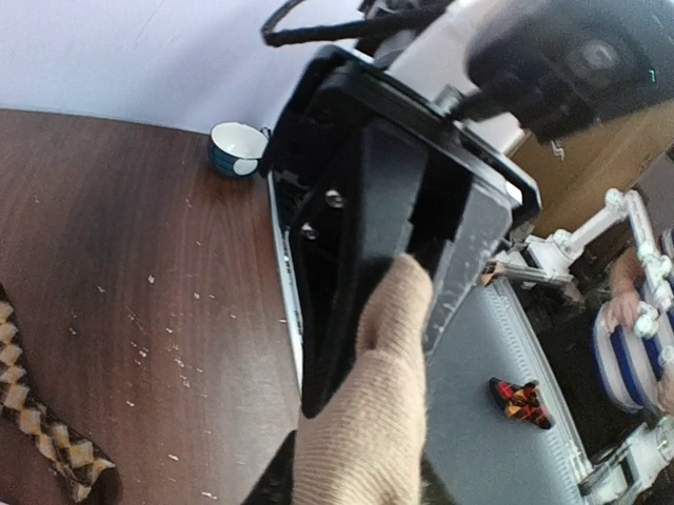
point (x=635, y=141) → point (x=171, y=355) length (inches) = 127.2
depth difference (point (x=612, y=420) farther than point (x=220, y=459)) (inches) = 13.8
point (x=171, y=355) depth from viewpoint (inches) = 14.4
